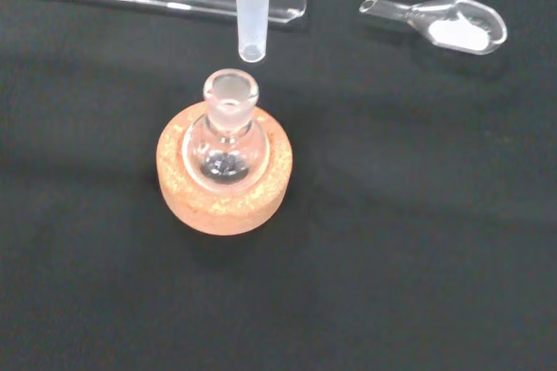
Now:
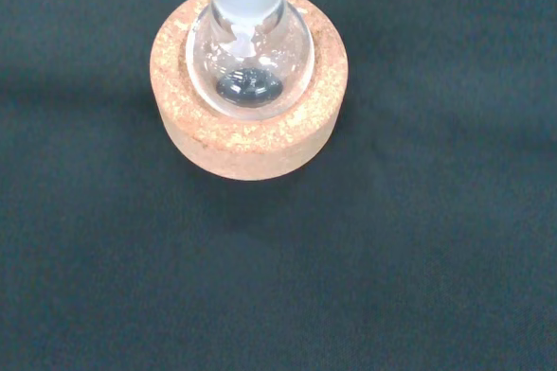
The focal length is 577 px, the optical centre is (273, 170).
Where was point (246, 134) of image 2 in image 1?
[223, 204]
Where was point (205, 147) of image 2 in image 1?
[194, 212]
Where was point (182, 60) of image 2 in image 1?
[178, 152]
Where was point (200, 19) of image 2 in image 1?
[194, 125]
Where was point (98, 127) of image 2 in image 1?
[115, 198]
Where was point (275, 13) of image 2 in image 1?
[246, 126]
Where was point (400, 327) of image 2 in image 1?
[329, 338]
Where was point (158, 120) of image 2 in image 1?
[159, 193]
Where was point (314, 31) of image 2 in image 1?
[269, 134]
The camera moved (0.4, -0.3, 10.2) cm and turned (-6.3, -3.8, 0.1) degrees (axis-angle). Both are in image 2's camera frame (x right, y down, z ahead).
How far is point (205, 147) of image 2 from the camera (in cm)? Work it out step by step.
Match in image 1: (194, 212)
Lens distortion: small
Corrected for the turn = (194, 212) rotated by (6.3, 3.8, -0.1) degrees = (233, 148)
Parallax in x = 233 - 205 = 28 px
Pixels from centre = 233 - 273 = -40 px
Depth = (focal length × move right - pixels from centre × move ahead) / parallax = (577 × 0.4 - (-40) × 10.2) / 28 = (230.8 - (-408)) / 28 = 638.8 / 28 = 22.8 cm
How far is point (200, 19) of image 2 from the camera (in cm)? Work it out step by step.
Match in image 1: (194, 125)
Lens distortion: small
Corrected for the turn = (194, 125) rotated by (6.3, 3.8, -0.1) degrees = (232, 61)
Parallax in y = 61 - 19 = 42 px
Pixels from centre = 61 - 170 = -109 px
Depth = (focal length × move down - pixels from centre × move ahead) / parallax = (577 × (-0.3) - (-109) × 10.2) / 42 = (-173.1 - (-1111.8)) / 42 = 938.7 / 42 = 22.4 cm
